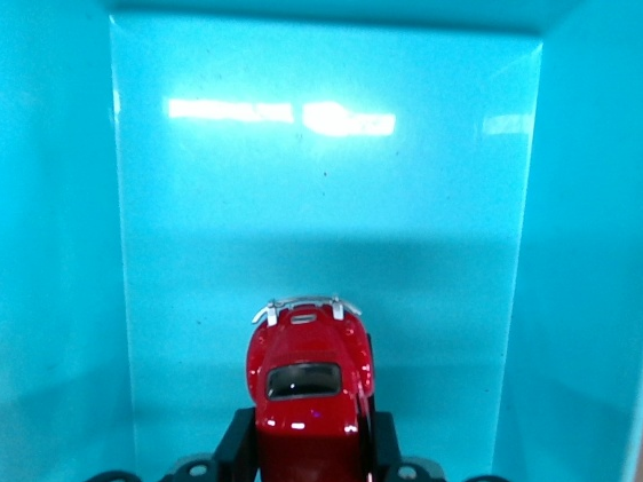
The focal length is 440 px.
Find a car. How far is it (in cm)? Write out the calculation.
Pixel: (309, 355)
Opposite edges: (255, 423), (371, 423)
Size in pixels = 371 - 255 = 116 px
Real size ≈ 3.8 cm
Distance = focal length · real size / size in pixels = 440 · 3.8 / 116 = 14.4 cm
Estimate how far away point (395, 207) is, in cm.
24.7
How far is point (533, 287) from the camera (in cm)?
23.4
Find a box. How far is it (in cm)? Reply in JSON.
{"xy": [471, 168], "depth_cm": 24.5}
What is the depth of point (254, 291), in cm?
25.2
